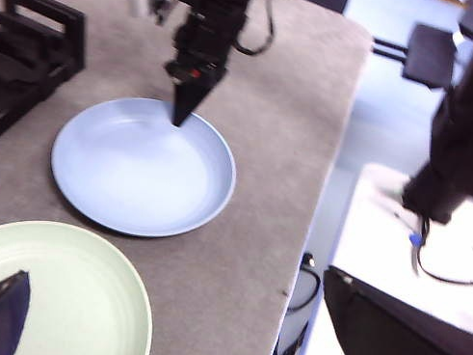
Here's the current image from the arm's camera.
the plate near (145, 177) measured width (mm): 203
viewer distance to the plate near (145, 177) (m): 0.491
